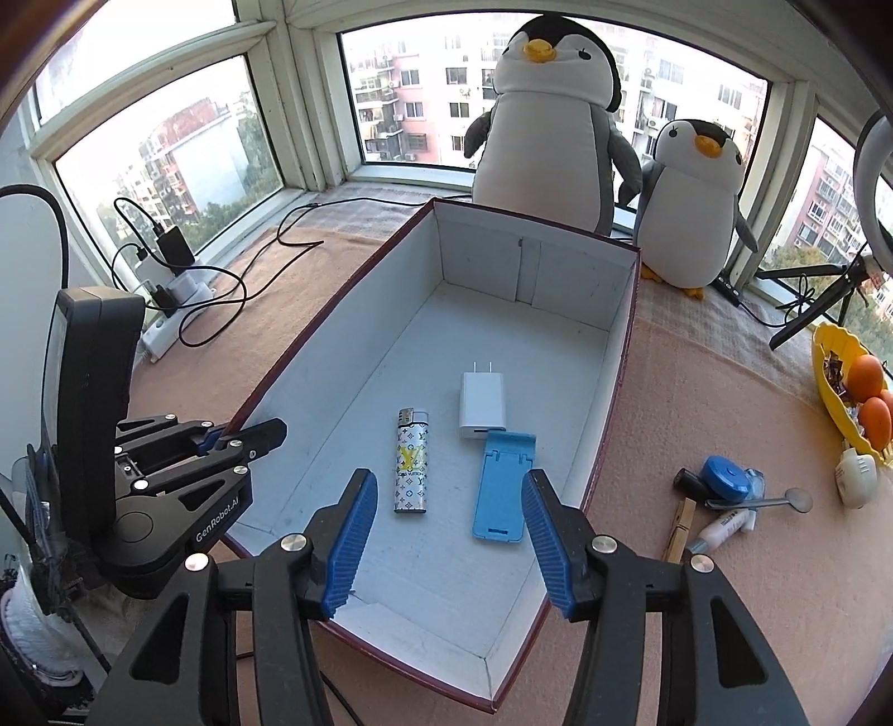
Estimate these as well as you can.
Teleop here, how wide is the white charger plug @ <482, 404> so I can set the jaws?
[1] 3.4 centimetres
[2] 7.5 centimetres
[1]
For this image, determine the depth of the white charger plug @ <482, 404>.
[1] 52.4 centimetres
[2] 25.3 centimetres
[2]
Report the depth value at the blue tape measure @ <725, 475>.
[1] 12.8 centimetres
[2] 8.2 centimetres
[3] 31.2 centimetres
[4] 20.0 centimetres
[4]
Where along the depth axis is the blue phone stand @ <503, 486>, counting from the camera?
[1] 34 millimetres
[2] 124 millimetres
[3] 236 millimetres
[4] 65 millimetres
[3]
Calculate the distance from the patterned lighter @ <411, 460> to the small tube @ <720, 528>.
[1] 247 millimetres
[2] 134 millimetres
[1]
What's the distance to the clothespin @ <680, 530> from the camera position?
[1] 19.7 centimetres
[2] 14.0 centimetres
[1]
